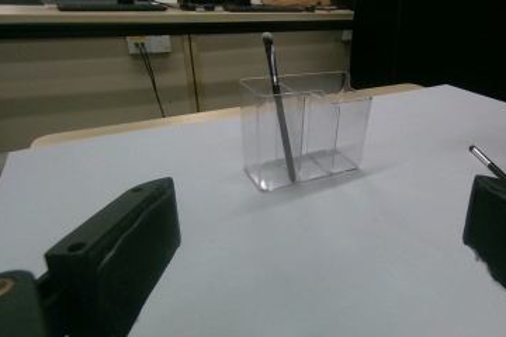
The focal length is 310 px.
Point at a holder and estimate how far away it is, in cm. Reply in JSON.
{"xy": [325, 107], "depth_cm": 29.1}
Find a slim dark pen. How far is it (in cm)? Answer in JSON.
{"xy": [478, 153], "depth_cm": 39.8}
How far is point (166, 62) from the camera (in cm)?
137.6
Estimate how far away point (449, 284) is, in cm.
21.9
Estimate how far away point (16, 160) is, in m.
0.347
